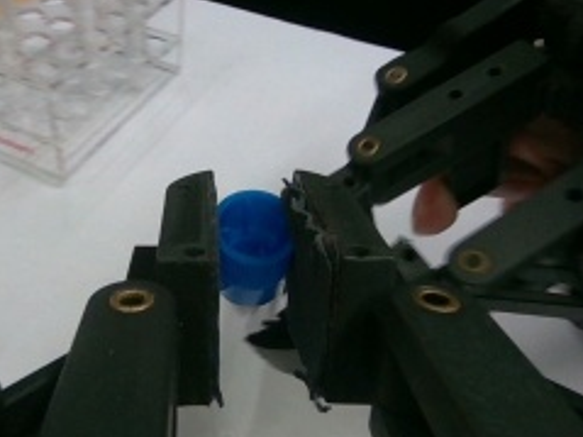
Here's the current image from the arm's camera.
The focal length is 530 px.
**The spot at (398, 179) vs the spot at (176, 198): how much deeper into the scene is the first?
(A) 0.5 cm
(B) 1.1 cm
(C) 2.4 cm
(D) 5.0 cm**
D

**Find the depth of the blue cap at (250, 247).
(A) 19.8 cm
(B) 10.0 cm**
B

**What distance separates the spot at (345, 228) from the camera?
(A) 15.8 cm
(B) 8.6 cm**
B

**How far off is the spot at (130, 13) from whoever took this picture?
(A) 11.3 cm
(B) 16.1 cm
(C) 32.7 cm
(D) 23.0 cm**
C

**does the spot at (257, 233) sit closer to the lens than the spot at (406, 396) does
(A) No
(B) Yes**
A

